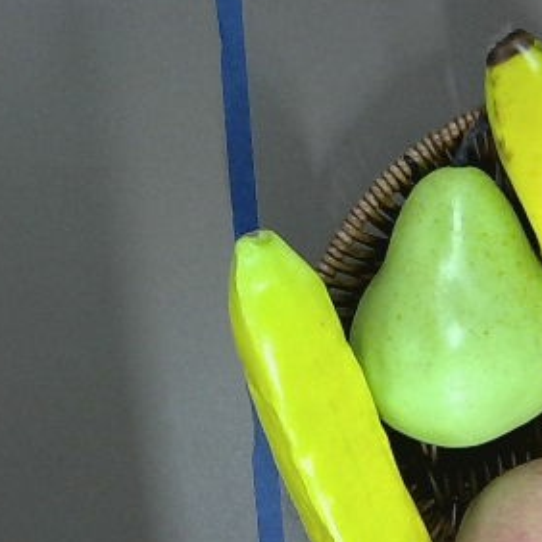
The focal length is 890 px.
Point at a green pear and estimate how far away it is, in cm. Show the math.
Position in the image: (466, 339)
Endpoints: (400, 216), (506, 429)
Span in pixels = sqrt((506 - 400)^2 + (429 - 216)^2) = 238 px
Physical span ≈ 7.6 cm
Distance = focal length * physical span / span in pixels = 890 * 7.6 / 238 = 28.4 cm
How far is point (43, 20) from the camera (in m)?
0.348
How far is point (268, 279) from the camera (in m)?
0.267
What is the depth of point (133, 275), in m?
0.352
